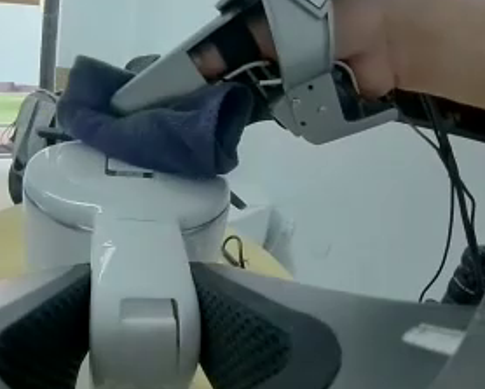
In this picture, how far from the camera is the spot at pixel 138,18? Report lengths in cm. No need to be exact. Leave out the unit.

176

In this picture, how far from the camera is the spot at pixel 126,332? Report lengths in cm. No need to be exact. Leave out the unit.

8

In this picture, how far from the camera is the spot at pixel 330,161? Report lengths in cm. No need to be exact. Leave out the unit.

115

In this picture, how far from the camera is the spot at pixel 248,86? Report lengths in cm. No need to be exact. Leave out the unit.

16

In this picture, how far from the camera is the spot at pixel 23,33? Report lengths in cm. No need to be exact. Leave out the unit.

153

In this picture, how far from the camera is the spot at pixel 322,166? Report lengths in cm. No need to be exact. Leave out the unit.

118

